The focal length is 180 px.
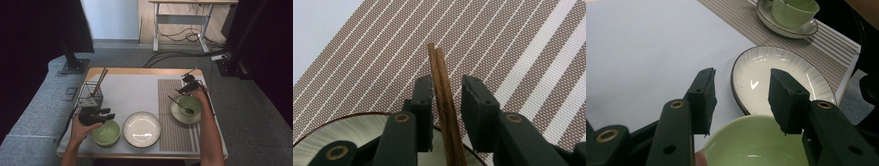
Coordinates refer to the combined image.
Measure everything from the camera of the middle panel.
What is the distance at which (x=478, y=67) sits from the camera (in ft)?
0.490

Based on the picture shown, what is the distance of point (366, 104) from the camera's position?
150mm

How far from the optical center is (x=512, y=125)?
6.8 centimetres

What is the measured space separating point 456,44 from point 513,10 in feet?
0.195

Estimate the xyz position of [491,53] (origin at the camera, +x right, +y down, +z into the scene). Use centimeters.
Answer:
(4.4, -2.5, 15.0)

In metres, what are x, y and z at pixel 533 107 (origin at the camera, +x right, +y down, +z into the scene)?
(0.073, 0.019, 0.141)

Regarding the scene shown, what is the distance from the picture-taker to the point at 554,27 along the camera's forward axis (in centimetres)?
15.1

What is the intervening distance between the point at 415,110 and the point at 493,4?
131 millimetres

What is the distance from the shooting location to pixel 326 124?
0.383 ft

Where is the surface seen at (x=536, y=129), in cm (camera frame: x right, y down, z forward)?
(3.5, 1.7, 6.6)

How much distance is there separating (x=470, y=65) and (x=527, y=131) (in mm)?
92

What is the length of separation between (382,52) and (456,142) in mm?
109

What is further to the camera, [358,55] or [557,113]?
[358,55]

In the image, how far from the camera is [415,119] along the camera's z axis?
0.234 feet

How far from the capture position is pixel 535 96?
0.466 feet

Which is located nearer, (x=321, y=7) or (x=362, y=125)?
(x=362, y=125)

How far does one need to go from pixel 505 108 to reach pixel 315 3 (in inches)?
8.28

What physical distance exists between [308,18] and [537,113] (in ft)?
0.754

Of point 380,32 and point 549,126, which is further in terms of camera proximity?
point 380,32

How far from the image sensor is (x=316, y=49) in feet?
0.539

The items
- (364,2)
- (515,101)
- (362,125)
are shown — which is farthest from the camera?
(364,2)

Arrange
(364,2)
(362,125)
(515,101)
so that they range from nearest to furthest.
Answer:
(362,125) < (515,101) < (364,2)

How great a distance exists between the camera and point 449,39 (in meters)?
0.155
